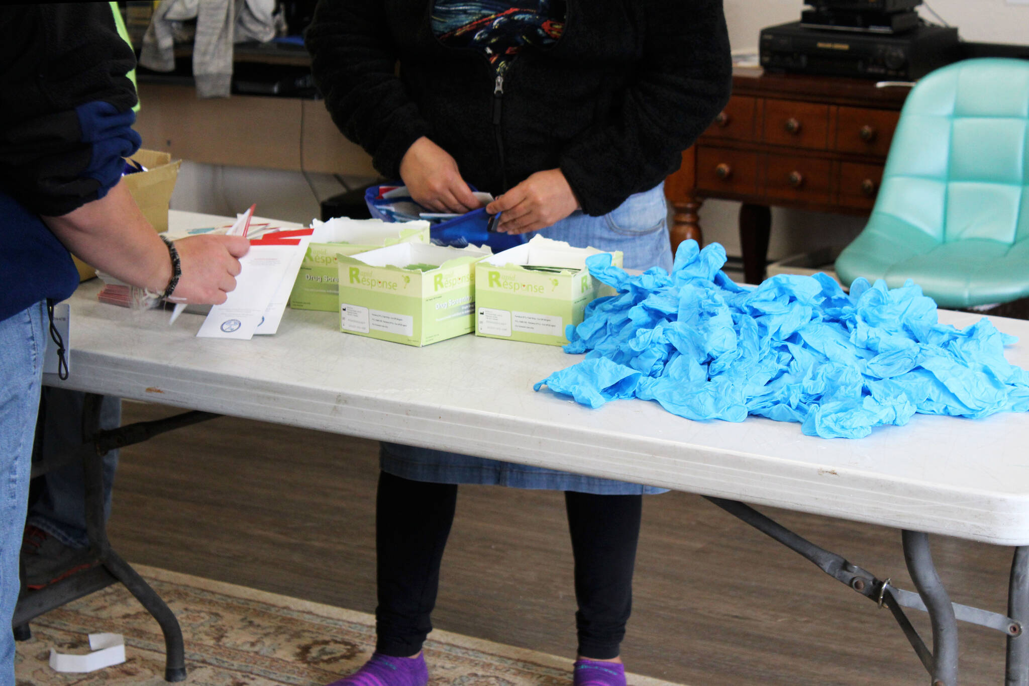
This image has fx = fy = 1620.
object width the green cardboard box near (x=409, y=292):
0.2m
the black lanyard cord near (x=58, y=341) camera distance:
2.1m
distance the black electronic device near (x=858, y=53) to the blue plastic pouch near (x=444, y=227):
1.7m
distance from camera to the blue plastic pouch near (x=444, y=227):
2.4m
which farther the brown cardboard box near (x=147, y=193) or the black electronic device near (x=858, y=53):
The black electronic device
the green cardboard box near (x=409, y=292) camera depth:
2.1m
